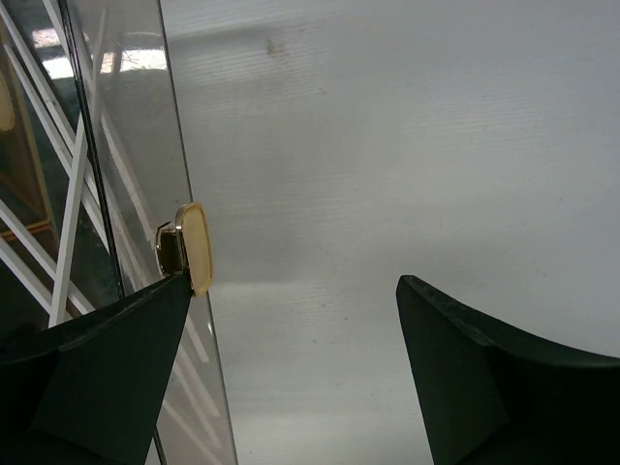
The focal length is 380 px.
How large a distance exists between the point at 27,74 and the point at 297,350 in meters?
0.314

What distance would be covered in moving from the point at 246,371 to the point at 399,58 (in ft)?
1.062

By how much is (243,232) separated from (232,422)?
21.3 cm

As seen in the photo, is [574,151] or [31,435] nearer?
[31,435]

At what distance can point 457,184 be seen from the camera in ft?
1.059

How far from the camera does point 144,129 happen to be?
0.331 meters

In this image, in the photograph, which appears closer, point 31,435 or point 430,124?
point 31,435

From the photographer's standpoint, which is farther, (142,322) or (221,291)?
(221,291)

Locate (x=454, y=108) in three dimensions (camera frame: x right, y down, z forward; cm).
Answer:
(12.1, -10.6, 30.7)

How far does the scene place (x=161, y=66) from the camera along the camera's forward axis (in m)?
0.316

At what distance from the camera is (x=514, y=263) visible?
33.6cm

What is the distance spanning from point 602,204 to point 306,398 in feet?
1.067

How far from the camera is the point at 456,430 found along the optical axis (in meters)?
0.092

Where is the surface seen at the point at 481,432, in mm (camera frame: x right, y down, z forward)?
(37, 41, 79)

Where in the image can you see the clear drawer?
(137, 97)

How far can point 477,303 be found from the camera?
1.145ft

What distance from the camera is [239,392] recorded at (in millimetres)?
396

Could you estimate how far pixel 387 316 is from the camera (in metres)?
0.359
